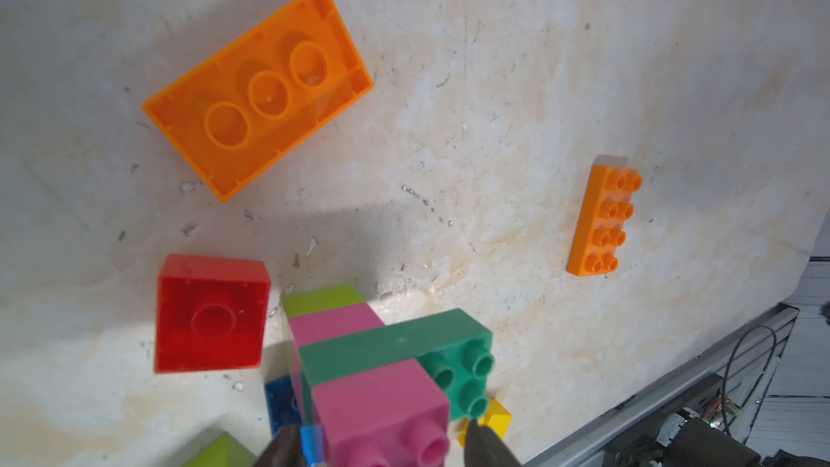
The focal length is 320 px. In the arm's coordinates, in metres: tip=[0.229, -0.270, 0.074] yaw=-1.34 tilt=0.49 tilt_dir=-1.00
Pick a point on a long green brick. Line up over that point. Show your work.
Long green brick: at (403, 347)
Spot straight below the gripper: (377, 436)
Gap right in the picture ≈ 0.013 m
Gap up in the picture ≈ 0.020 m
Picture right, in the arm's axes = (cos(yaw), sin(yaw)) = (cos(-1.34), sin(-1.34)) = (0.229, -0.973)
Picture up, in the arm's axes = (-sin(yaw), cos(yaw)) = (0.973, 0.229)
Move = gap right × picture right + gap up × picture up = 0.013 × (0.229, -0.973) + 0.020 × (0.973, 0.229) = (0.022, -0.008) m
Goal = tip + move = (0.229, -0.270) + (0.022, -0.008) = (0.251, -0.278) m
Distance to move = √(0.022² + (-0.008)²) = 0.023 m
Lined up before moving (within 0.02 m)? 0.023 ≥ 0.02, so no
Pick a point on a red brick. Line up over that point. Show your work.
Red brick: at (212, 313)
Spot straight below the gripper: (377, 436)
Gap right in the picture ≈ -0.039 m
Gap up in the picture ≈ 0.028 m
Picture right, in the arm's axes = (cos(yaw), sin(yaw)) = (cos(-1.34), sin(-1.34)) = (0.229, -0.973)
Picture up, in the arm's axes = (-sin(yaw), cos(yaw)) = (0.973, 0.229)
Move = gap right × picture right + gap up × picture up = -0.039 × (0.229, -0.973) + 0.028 × (0.973, 0.229) = (0.018, 0.044) m
Goal = tip + move = (0.229, -0.270) + (0.018, 0.044) = (0.247, -0.226) m
Distance to move = √(0.018² + 0.044²) = 0.048 m
Lined up before moving (within 0.02 m)? 0.048 ≥ 0.02, so no
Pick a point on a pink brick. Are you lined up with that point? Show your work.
Pink brick: at (378, 412)
Spot straight below the gripper: (377, 436)
Gap right in the picture ≈ -0.006 m
Gap up in the picture ≈ 0.020 m
Picture right, in the arm's axes = (cos(yaw), sin(yaw)) = (cos(-1.34), sin(-1.34)) = (0.229, -0.973)
Picture up, in the arm's axes = (-sin(yaw), cos(yaw)) = (0.973, 0.229)
Move = gap right × picture right + gap up × picture up = -0.006 × (0.229, -0.973) + 0.020 × (0.973, 0.229) = (0.018, 0.010) m
Goal = tip + move = (0.229, -0.270) + (0.018, 0.010) = (0.247, -0.260) m
Distance to move = √(0.018² + 0.010²) = 0.021 m
Lined up (within 0.02 m)? 0.021 ≥ 0.02, so no
